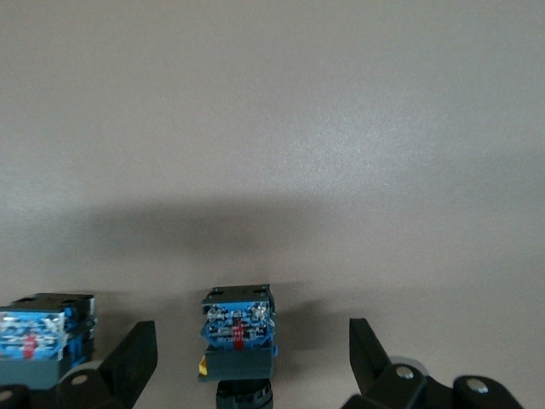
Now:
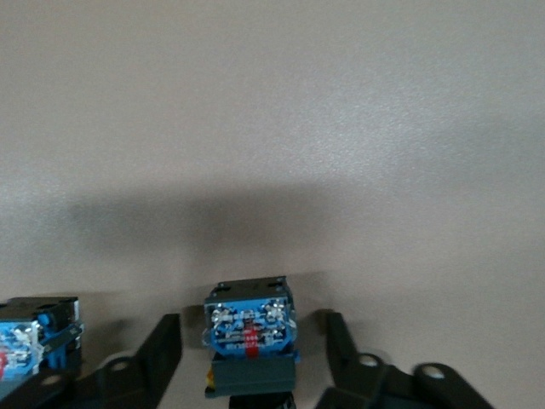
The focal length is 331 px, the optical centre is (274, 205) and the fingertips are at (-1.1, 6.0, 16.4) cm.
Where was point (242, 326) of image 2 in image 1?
[231, 323]
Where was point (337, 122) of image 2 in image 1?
[334, 145]
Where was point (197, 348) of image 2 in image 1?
[195, 338]
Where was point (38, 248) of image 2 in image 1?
[63, 252]
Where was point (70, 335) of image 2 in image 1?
[86, 326]
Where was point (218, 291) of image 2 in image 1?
[213, 295]
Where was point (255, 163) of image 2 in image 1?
[254, 179]
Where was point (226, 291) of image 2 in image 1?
[219, 295]
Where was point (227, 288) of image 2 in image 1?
[221, 292]
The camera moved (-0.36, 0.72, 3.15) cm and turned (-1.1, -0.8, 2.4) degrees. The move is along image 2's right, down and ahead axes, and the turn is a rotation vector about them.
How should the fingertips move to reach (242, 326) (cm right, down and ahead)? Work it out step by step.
Match in image 1: (231, 323)
Lens distortion: small
With the camera's turn undone = (231, 323) rotated by (1.1, 0.8, -2.4) degrees = (241, 317)
Parallax in y = 317 - 326 = -9 px, too small to triangulate
Depth by eye ~ 13.2 cm
Right of the camera = (x - centre x) * depth / focal length = (242 - 274) * 13.2 / 331 = -1.3 cm
Down from the camera = (y - centre y) * depth / focal length = (326 - 205) * 13.2 / 331 = 4.8 cm
From the fingertips = (right, down, depth) - fingertips = (-1.3, 4.8, 13.2) - (-1.1, 6.0, 16.4) = (-0.2, -1.2, -3.2) cm
Between the fingers? maybe
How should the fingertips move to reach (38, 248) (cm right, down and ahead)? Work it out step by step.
Match in image 1: (63, 252)
Lens distortion: small
With the camera's turn undone = (63, 252) rotated by (1.1, 0.8, -2.4) degrees = (72, 254)
Parallax in x = 72 - 38 = 34 px
Pixels from centre = 72 - 274 = -202 px
Depth = (focal length * move right - pixels from centre * move ahead) / parallax = (331 * (-0.36) - (-202) * 3.15) / 34 = (-119.16 - (-636.3)) / 34 = 517.14 / 34 = 15.2 cm
Right of the camera ~ -11.0 cm
Down from the camera ~ 2.0 cm
From the fingertips = (right, down, depth) - fingertips = (-11.0, 2.0, 15.2) - (-1.1, 6.0, 16.4) = (-9.9, -4.0, -1.2) cm
Between the fingers? no
